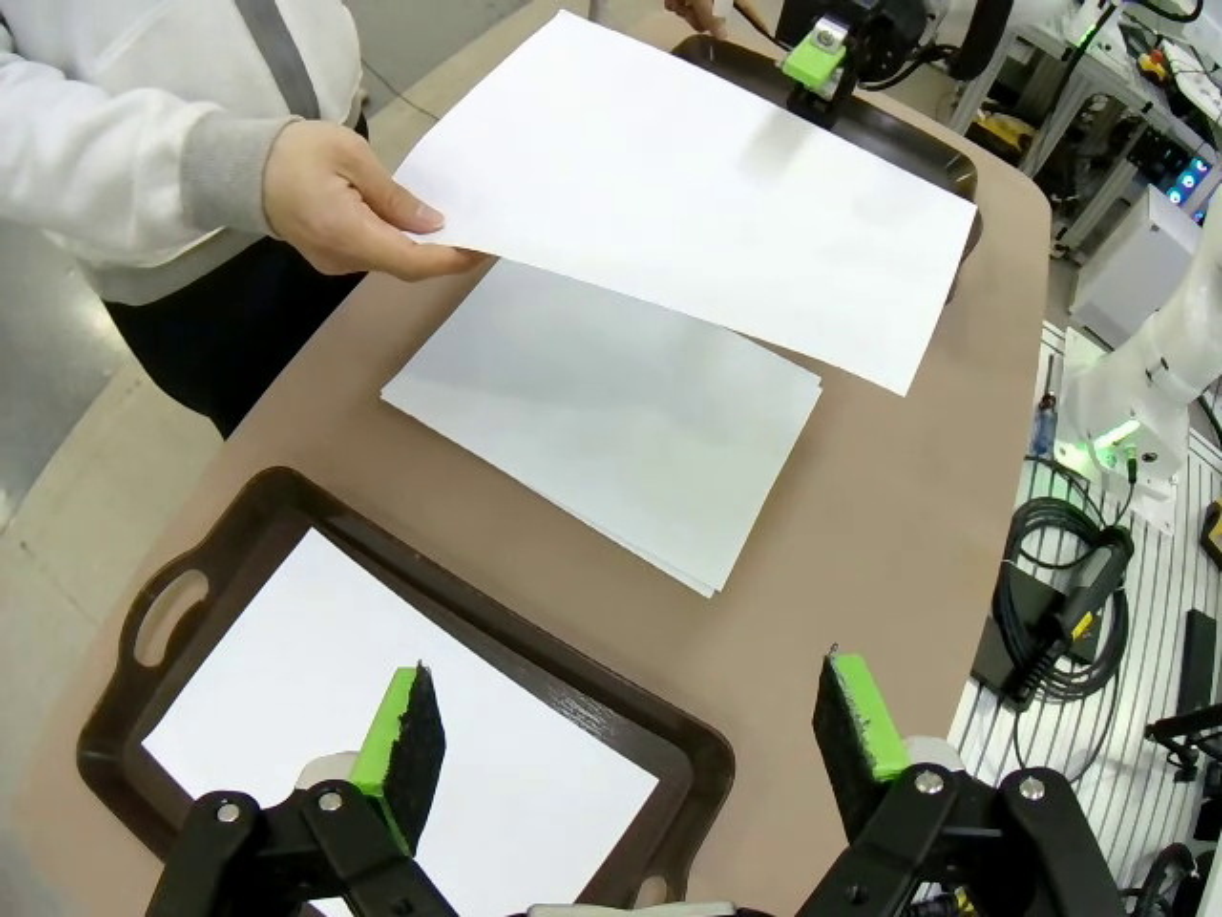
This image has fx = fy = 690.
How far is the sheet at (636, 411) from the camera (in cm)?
56.2
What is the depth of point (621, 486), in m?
0.509
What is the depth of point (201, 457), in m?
1.391
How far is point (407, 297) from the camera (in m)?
0.560
